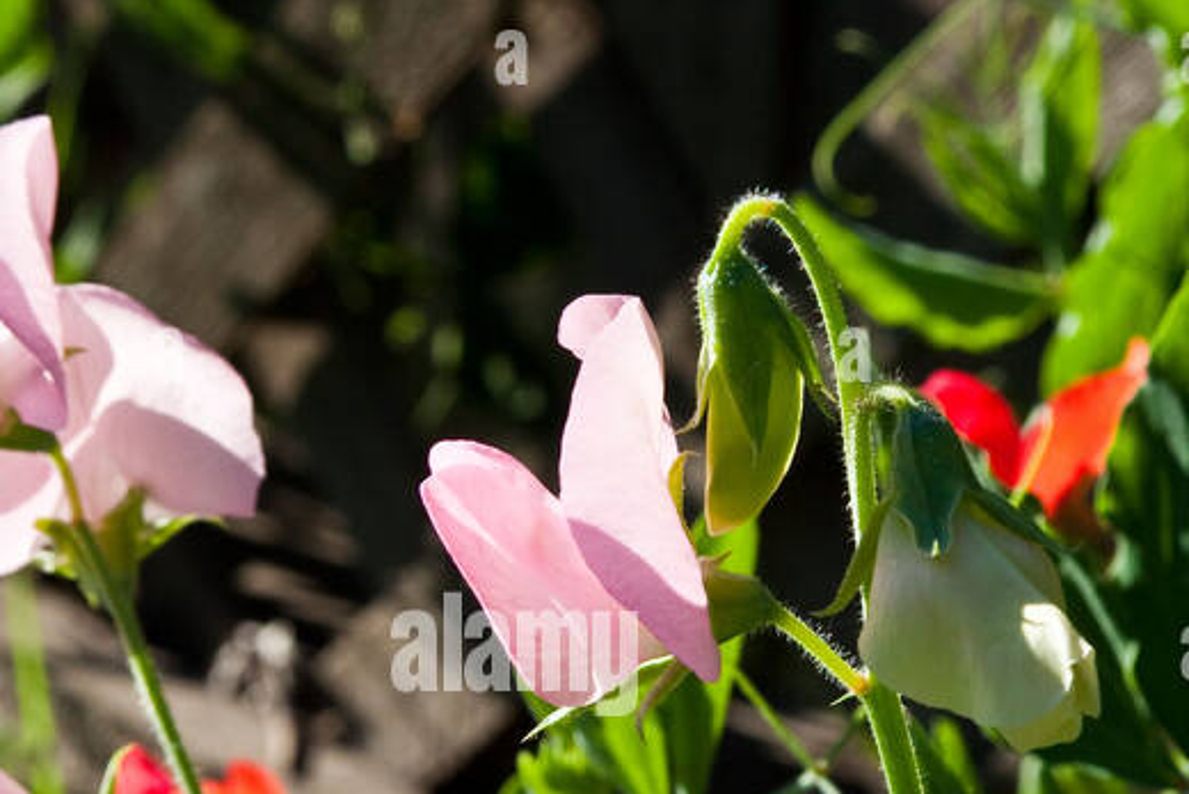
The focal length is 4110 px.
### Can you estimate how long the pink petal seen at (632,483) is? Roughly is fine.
3 cm.

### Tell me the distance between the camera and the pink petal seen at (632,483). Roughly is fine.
34 cm.

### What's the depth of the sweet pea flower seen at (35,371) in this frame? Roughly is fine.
40 cm.

